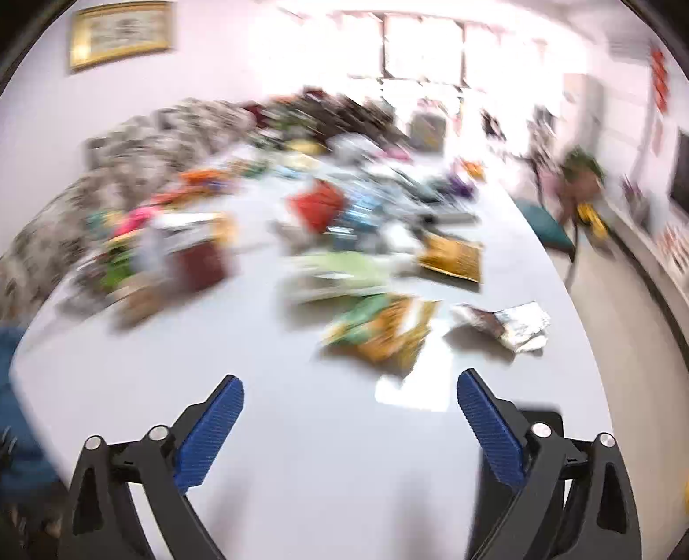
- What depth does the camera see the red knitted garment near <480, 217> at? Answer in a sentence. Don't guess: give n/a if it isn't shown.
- n/a
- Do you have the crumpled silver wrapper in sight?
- yes
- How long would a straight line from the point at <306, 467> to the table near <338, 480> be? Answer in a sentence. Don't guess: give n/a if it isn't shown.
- The real-world distance between the point at <306, 467> and the table near <338, 480> is approximately 20 mm.
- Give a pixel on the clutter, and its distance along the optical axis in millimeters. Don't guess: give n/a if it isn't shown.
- <338, 207>, 288 mm
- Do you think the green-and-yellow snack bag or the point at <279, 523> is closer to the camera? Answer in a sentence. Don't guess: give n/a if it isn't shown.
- The green-and-yellow snack bag and the point at <279, 523> differ in depth, and the closer of them is the point at <279, 523>.
